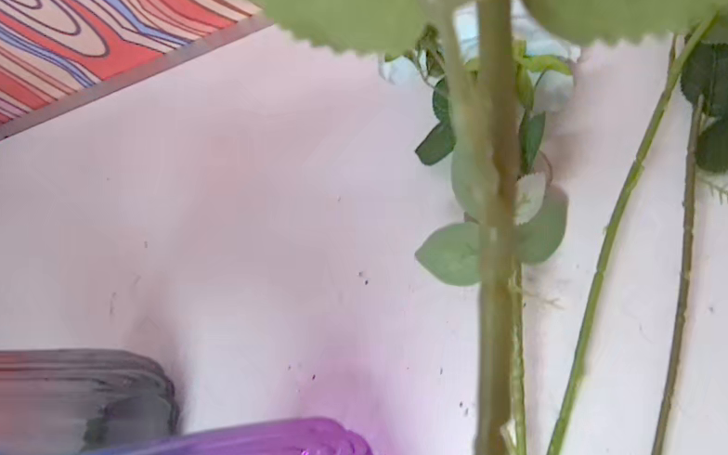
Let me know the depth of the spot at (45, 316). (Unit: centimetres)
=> Approximately 59.9 centimetres.
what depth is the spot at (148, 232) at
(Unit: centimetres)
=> It's 55.0 centimetres away.
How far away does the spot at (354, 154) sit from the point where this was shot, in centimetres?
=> 43.5 centimetres.
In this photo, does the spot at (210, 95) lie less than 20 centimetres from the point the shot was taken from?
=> no
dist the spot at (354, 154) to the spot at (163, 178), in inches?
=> Somewhere around 8.0 inches.
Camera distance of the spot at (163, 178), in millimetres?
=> Roughly 561 millimetres.
